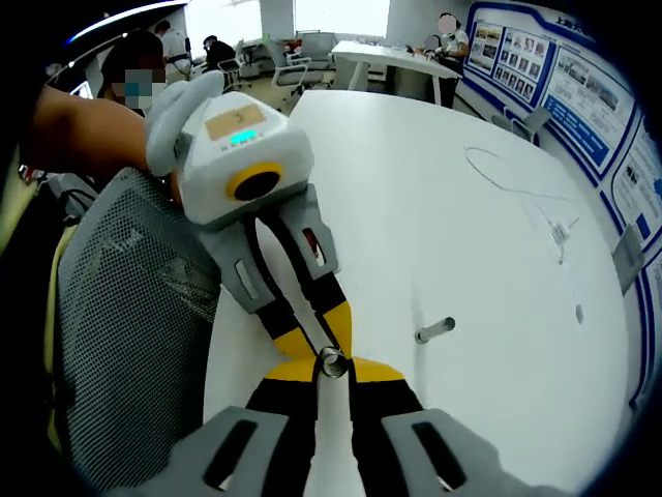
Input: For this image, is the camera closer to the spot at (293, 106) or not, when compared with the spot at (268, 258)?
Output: No
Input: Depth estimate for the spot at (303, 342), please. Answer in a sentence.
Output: The camera's distance to the spot at (303, 342) comes out to 0.137 m.
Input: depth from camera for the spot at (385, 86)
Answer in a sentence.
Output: The spot at (385, 86) is at a depth of 2.472 m.
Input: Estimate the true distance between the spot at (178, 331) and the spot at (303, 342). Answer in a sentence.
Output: The actual distance between the spot at (178, 331) and the spot at (303, 342) is close to 0.151 m.
